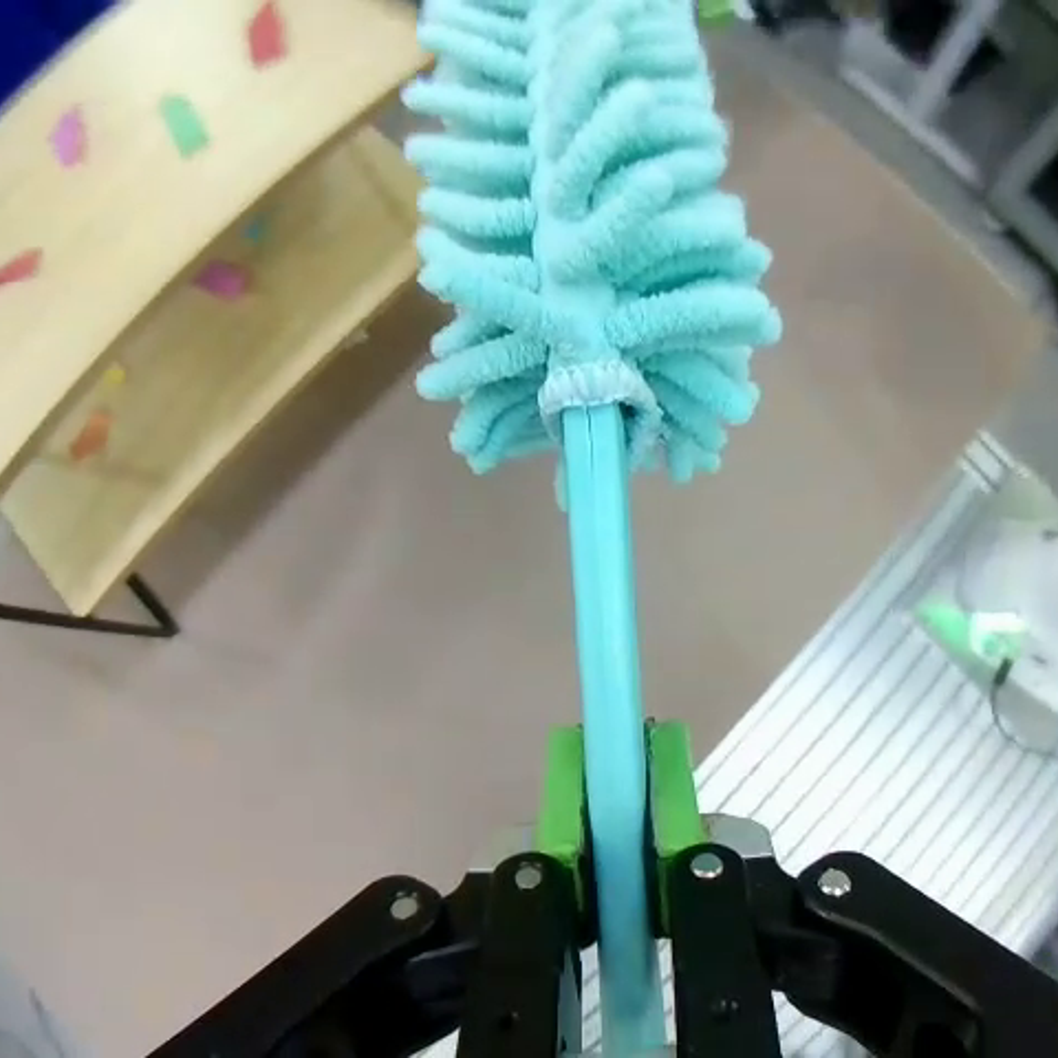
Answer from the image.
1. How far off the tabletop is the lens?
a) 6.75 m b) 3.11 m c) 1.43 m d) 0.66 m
d)
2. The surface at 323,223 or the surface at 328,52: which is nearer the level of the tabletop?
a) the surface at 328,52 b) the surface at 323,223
b)
